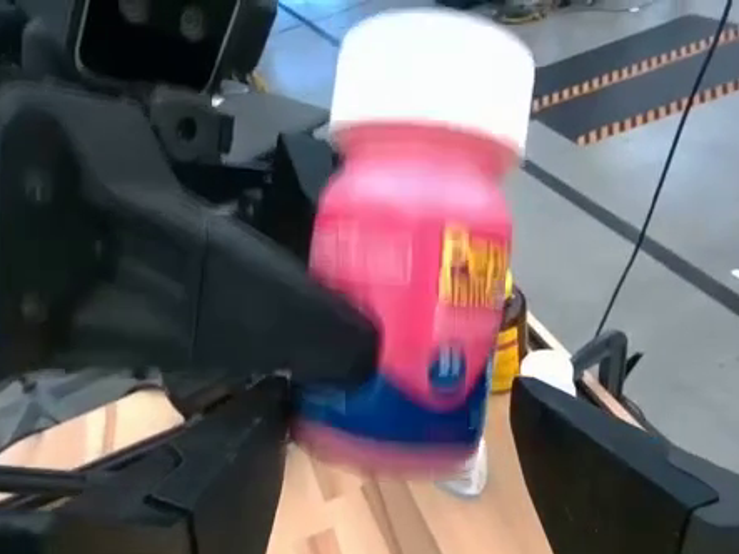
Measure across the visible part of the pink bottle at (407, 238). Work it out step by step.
True size ≈ 3.7 cm
Endpoints: (316, 226), (507, 253)
Size in the image = √((507 − 316)² + (253 − 226)²) = 193 px
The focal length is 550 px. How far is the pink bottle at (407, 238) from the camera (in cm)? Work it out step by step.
Distance = focal length × true size / size in the image = 550 × 3.7 / 193 = 10.5 cm
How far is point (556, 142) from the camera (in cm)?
274.0
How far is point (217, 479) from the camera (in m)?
0.066
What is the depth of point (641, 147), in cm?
253.5
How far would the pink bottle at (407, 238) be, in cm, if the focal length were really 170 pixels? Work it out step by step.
Distance = focal length × true size / size in the image = 170 × 3.7 / 193 = 3.3 cm
